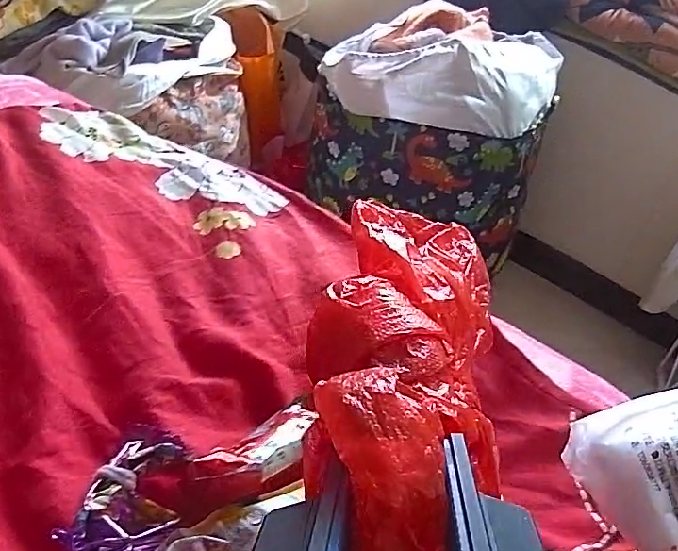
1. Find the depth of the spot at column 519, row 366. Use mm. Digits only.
349
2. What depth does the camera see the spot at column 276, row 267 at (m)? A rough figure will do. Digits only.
0.38
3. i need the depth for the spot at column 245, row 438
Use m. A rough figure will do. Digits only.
0.26
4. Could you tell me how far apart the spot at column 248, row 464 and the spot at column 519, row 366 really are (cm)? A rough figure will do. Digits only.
19
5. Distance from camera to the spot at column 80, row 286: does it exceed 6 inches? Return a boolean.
True
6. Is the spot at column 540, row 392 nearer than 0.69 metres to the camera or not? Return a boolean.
True
